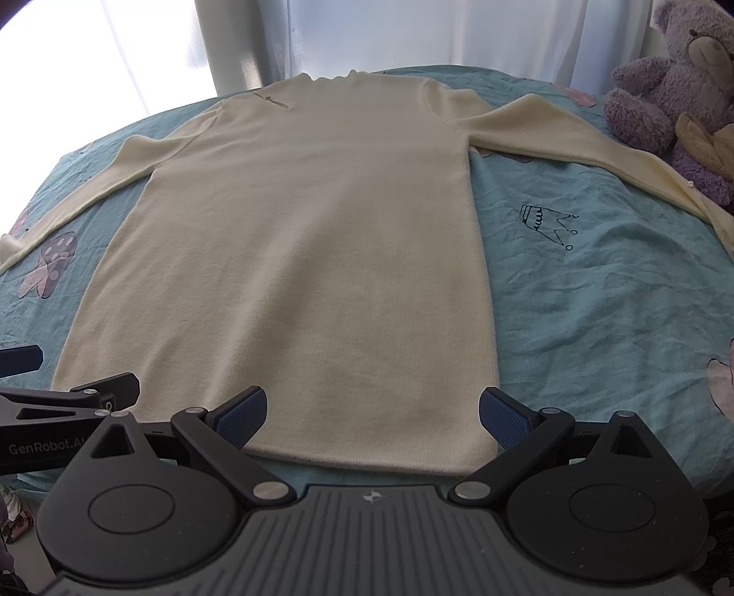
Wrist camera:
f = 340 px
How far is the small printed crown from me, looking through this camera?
Roughly 0.268 meters.
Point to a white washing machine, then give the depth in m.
I can't tell, because I don't see any white washing machine.
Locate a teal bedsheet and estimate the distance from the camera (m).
x=596, y=298, 0.216 meters
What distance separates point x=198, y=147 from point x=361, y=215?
0.286 meters
